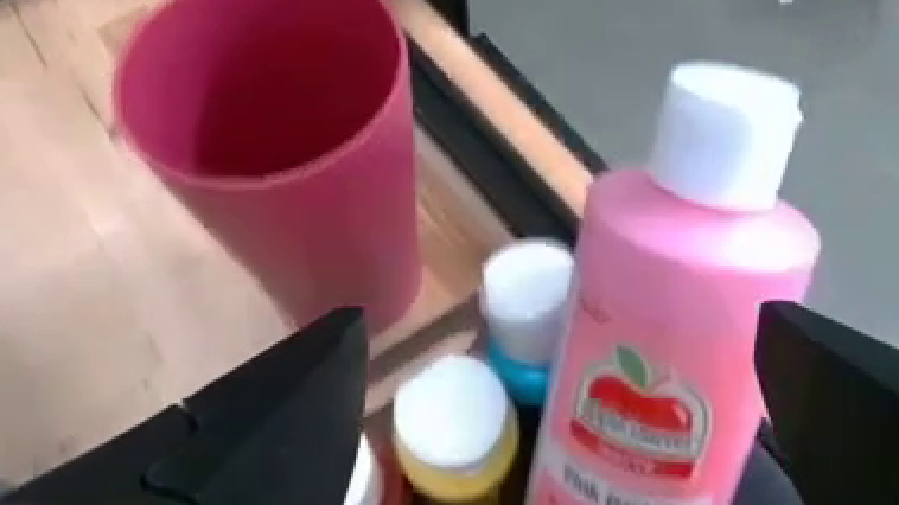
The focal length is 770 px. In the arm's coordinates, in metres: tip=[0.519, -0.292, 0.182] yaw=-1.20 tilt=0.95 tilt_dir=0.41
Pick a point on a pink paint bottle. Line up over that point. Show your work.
Pink paint bottle: at (665, 394)
Where the gripper would land: (567, 473)
Offset right in the image ≈ 0.019 m
Offset up in the image ≈ 0.009 m
Image right, in the arm's axes = (cos(yaw), sin(yaw)) = (cos(-1.20), sin(-1.20)) = (0.362, -0.932)
Image up, in the arm's axes = (-sin(yaw), cos(yaw)) = (0.932, 0.362)
Move = offset right × image right + offset up × image up = 0.019 × (0.362, -0.932) + 0.009 × (0.932, 0.362) = (0.015, -0.014) m
New position = tip + move = (0.519, -0.292) + (0.015, -0.014) = (0.534, -0.306) m
Distance to move = √(0.015² + (-0.014)²) = 0.021 m
Lined up before the move (within 0.02 m)? 0.021 ≥ 0.02, so no
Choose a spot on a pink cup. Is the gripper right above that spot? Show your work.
Pink cup: at (276, 141)
Where the gripper would land: (567, 473)
Offset right in the image ≈ -0.092 m
Offset up in the image ≈ 0.112 m
Image right, in the arm's axes = (cos(yaw), sin(yaw)) = (cos(-1.20), sin(-1.20)) = (0.362, -0.932)
Image up, in the arm's axes = (-sin(yaw), cos(yaw)) = (0.932, 0.362)
Move = offset right × image right + offset up × image up = -0.092 × (0.362, -0.932) + 0.112 × (0.932, 0.362) = (0.071, 0.126) m
New position = tip + move = (0.519, -0.292) + (0.071, 0.126) = (0.590, -0.166) m
Distance to move = √(0.071² + 0.126²) = 0.145 m
Lined up (within 0.02 m)? 0.145 ≥ 0.02, so no
